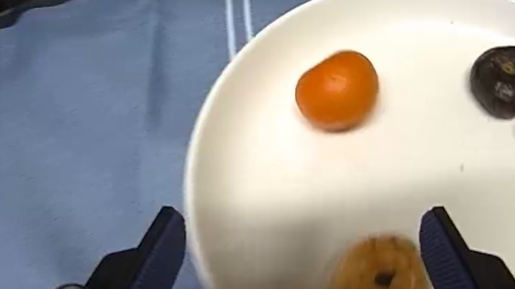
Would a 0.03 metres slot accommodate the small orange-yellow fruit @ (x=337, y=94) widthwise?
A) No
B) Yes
A
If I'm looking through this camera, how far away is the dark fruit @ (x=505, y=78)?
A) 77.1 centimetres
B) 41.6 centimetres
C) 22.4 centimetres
C
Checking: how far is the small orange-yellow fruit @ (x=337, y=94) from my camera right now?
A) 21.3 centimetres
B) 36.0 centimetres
A
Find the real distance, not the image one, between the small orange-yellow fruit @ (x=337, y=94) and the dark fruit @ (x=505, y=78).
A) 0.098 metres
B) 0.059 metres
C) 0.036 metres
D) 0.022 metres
A
